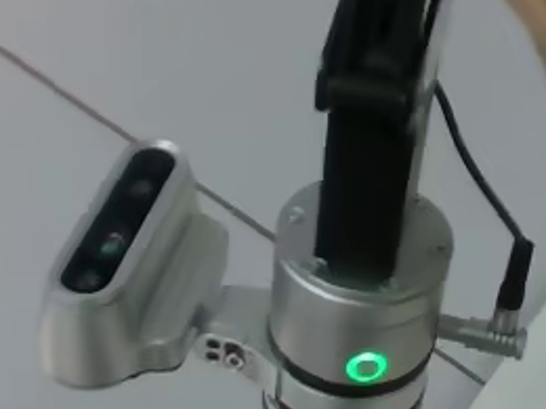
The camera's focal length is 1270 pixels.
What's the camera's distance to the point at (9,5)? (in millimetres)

794 mm

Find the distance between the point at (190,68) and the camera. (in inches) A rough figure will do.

32 in

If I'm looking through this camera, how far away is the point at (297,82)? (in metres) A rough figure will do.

0.82 m

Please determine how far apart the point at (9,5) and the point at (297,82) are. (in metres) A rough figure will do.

0.18 m

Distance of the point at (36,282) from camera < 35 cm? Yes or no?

No

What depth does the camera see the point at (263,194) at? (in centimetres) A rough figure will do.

83 cm

